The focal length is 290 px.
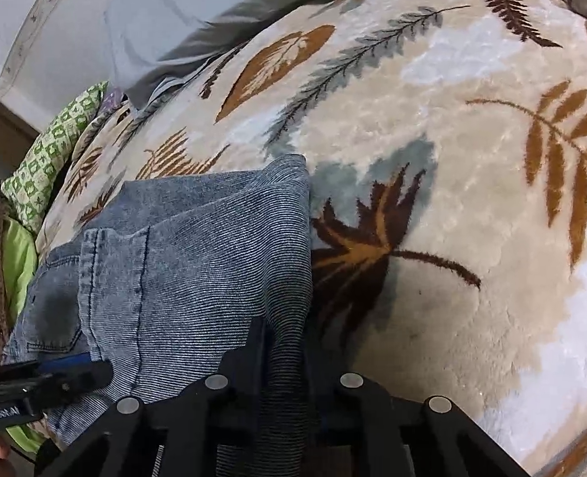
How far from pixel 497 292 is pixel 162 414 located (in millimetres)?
118

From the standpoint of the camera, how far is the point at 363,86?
7.53 inches

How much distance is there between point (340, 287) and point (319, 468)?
78 mm

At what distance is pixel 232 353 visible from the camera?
9.1 centimetres

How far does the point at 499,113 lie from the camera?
12.0 centimetres

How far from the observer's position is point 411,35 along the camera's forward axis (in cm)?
19.5

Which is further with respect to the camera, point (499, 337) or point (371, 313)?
point (371, 313)

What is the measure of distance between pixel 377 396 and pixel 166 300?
0.407 ft

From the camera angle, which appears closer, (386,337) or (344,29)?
(386,337)

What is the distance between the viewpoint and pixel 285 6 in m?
0.34

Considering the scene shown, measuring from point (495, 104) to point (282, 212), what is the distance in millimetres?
138

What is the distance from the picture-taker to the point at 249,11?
13.19 inches

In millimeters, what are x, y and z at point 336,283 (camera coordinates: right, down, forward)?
(19, 20, 127)

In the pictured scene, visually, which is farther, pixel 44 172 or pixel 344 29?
pixel 44 172

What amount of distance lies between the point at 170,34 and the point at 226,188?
389 mm

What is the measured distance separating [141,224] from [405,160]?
18.2 cm

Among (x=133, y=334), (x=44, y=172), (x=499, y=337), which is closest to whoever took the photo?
(x=499, y=337)

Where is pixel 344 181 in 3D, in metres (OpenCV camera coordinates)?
(0.028, -0.031, 0.154)

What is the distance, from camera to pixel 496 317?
0.09 meters

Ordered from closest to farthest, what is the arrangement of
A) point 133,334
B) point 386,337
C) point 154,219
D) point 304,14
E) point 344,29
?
point 386,337, point 133,334, point 154,219, point 344,29, point 304,14

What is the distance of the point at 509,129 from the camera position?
0.11 metres

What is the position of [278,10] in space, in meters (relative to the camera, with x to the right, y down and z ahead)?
(-0.019, -0.347, 0.343)

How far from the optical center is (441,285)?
0.10m
